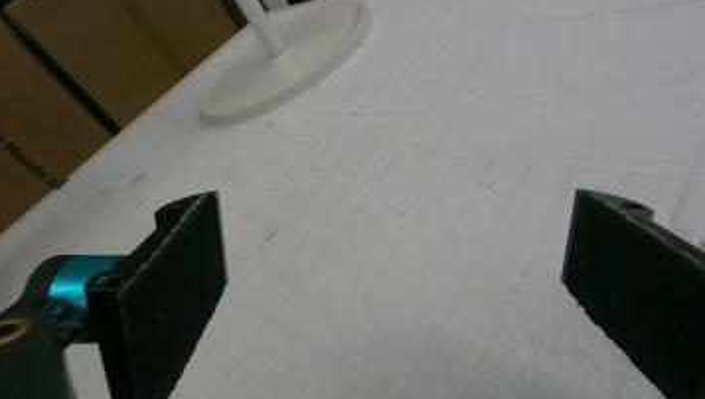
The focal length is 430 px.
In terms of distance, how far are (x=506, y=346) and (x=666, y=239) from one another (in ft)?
0.285

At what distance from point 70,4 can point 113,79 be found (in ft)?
0.963

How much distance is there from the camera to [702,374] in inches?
2.53

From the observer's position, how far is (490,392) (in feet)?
0.455

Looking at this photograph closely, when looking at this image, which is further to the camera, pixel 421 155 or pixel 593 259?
pixel 421 155

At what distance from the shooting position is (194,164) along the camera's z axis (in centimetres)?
38.3

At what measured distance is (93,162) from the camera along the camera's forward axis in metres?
0.538

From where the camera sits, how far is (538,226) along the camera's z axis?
174mm

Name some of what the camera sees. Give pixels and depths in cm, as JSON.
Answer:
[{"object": "white mat", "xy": [445, 159], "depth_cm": 23.0}]

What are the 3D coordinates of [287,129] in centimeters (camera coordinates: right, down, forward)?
(-5.2, -5.7, 34.5)

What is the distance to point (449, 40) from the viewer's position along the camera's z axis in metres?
0.324

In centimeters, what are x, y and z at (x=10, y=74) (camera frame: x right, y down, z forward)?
(-123.7, -45.5, 152.8)

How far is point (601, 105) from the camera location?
0.671 feet

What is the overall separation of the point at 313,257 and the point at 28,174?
1.902 metres

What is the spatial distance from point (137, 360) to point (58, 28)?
194.5 cm

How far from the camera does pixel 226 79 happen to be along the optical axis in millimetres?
483

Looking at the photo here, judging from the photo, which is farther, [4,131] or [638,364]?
[4,131]

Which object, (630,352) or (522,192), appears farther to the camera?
(522,192)
